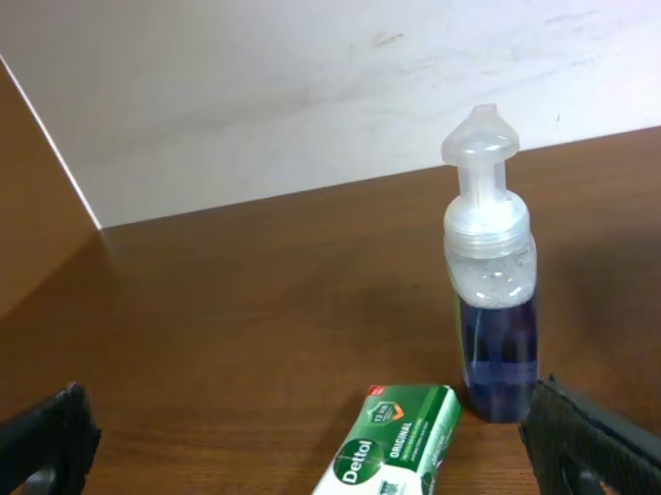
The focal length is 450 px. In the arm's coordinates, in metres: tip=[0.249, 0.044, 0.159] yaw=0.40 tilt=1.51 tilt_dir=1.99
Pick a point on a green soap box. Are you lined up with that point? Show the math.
Green soap box: at (397, 443)
Where the gripper would land if lowered vertically: below the image
Error right in the image ~ 0.010 m
Error up in the image ~ 0.083 m
Image right, in the arm's axes = (cos(yaw), sin(yaw)) = (cos(0.40), sin(0.40)) = (0.921, 0.389)
Image up, in the arm's axes = (-sin(yaw), cos(yaw)) = (-0.389, 0.921)
Move = error right * image right + error up * image up = 0.010 * (0.921, 0.389) + 0.083 * (-0.389, 0.921) = (-0.023, 0.080) m
Goal = tip + move = (0.249, 0.044) + (-0.023, 0.080) = (0.226, 0.124) m
Distance to move = sqrt((-0.023)**2 + 0.080**2) = 0.083 m
Lined up (within 0.02 m)? 0.083 >= 0.02, so no
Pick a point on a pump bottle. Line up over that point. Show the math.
Pump bottle: at (490, 297)
Where the gripper would land if lowered vertically: below the image
Error right in the image ~ 0.070 m
Error up in the image ~ 0.112 m
Image right, in the arm's axes = (cos(yaw), sin(yaw)) = (cos(0.40), sin(0.40)) = (0.921, 0.389)
Image up, in the arm's axes = (-sin(yaw), cos(yaw)) = (-0.389, 0.921)
Move = error right * image right + error up * image up = 0.070 * (0.921, 0.389) + 0.112 * (-0.389, 0.921) = (0.021, 0.130) m
Goal = tip + move = (0.249, 0.044) + (0.021, 0.130) = (0.270, 0.174) m
Distance to move = sqrt(0.021**2 + 0.130**2) = 0.132 m
Already lined up (within 0.02 m)? 0.132 >= 0.02, so no
